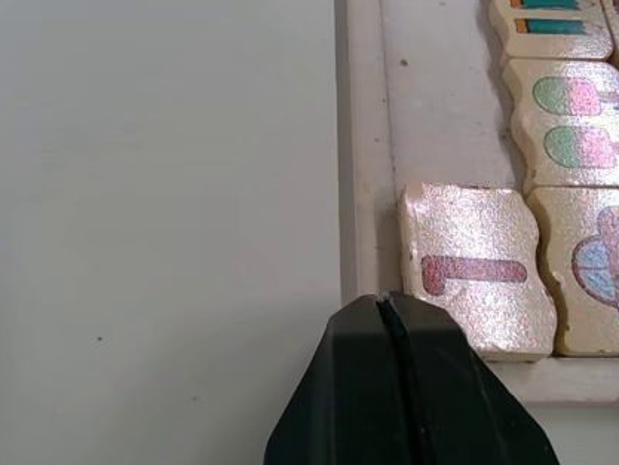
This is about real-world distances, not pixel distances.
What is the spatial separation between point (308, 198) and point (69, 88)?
2.44 inches

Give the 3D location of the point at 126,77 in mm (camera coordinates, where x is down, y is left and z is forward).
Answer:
(-36, 43, 139)

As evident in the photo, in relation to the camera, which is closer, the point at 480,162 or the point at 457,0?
the point at 480,162

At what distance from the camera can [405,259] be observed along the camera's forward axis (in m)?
0.115

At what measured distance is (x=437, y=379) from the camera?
71 mm

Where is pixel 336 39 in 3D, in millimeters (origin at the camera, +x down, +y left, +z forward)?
(-48, -7, 146)

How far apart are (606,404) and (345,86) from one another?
3.43 inches

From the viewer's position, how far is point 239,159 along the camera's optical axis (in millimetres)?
129

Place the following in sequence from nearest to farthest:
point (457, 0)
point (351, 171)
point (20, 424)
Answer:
1. point (20, 424)
2. point (351, 171)
3. point (457, 0)

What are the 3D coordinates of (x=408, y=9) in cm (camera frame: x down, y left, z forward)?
(-5.7, -2.5, 14.9)

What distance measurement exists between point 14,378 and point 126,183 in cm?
4.4

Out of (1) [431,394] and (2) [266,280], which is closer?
(1) [431,394]

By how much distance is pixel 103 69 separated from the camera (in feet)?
0.458

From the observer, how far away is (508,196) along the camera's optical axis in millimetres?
121

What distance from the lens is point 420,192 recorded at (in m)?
0.121

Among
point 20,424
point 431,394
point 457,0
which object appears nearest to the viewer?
point 431,394

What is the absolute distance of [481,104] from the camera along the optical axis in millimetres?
136

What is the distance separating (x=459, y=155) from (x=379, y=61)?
3.1 centimetres

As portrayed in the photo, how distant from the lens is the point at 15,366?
0.107 m

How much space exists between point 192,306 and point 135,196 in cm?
2.8

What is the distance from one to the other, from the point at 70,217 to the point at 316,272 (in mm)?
52

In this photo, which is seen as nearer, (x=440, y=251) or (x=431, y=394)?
(x=431, y=394)

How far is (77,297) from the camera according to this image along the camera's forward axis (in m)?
0.113
